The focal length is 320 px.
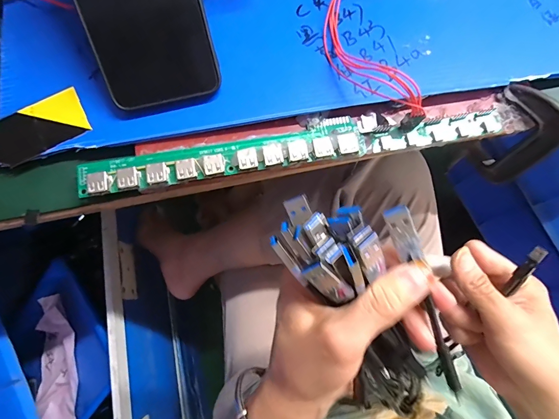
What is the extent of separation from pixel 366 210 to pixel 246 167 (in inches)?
8.00

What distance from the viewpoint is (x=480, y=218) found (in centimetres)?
67.3

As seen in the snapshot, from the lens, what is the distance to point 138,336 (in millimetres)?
501

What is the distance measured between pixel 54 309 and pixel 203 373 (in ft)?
1.248

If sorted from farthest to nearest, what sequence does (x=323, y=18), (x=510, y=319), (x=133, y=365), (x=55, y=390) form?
(x=55, y=390)
(x=133, y=365)
(x=323, y=18)
(x=510, y=319)

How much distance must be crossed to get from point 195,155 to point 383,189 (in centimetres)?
23.0

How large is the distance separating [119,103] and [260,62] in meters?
0.108

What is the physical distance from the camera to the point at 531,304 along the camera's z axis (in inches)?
8.51

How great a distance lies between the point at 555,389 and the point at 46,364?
2.253 ft

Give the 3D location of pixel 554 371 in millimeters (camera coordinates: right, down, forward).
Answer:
(174, 102, 204)

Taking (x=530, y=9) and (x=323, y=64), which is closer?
(x=323, y=64)

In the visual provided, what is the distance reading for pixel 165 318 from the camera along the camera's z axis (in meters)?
0.642

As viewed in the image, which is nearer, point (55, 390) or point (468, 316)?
point (468, 316)

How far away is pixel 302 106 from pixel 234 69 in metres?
0.062

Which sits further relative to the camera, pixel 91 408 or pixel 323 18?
pixel 91 408

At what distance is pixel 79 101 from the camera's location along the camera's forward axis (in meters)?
0.238

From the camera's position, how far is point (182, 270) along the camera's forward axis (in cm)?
50.8

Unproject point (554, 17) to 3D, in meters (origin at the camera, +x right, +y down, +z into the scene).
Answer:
(0.227, -0.158, 0.266)

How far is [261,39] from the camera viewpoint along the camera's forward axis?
255 mm

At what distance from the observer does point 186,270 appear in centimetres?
50.6

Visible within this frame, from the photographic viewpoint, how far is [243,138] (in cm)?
23.8

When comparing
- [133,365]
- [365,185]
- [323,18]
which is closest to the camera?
[323,18]

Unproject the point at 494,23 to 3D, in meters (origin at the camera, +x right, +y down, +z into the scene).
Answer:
(0.180, -0.155, 0.269)
